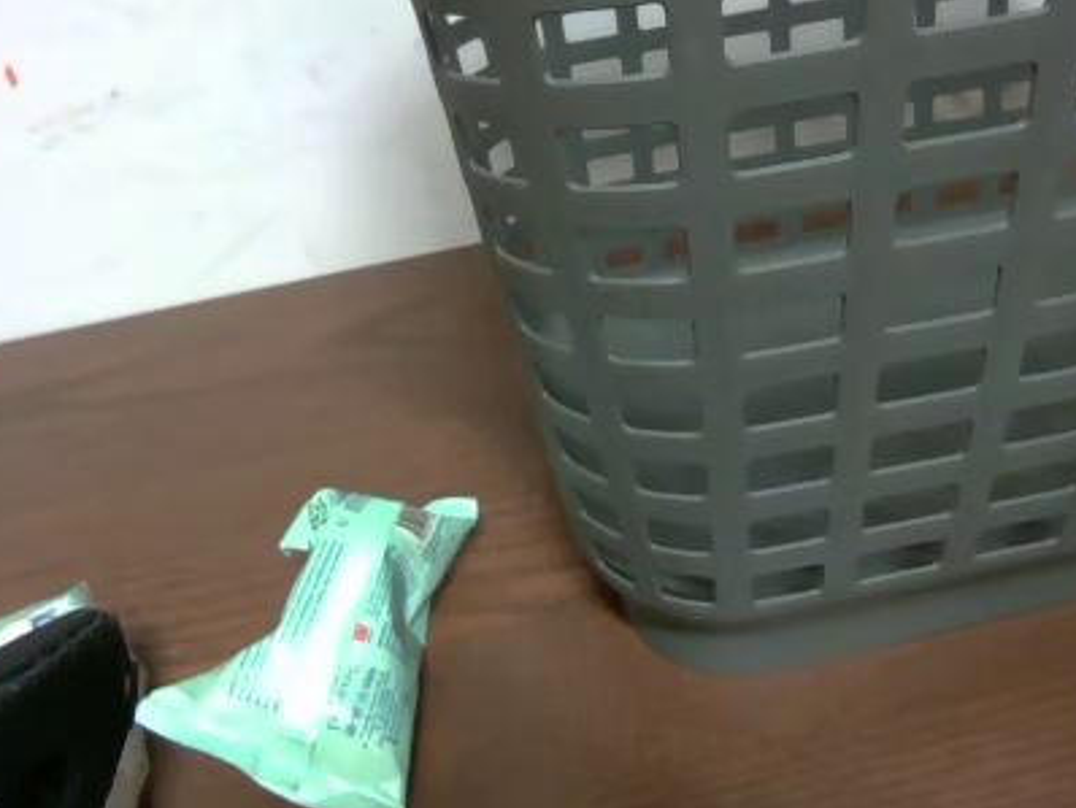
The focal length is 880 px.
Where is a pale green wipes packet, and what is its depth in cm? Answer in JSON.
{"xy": [301, 712], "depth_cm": 26.6}
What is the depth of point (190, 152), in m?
0.560
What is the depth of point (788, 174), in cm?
17.6
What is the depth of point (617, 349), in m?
0.212
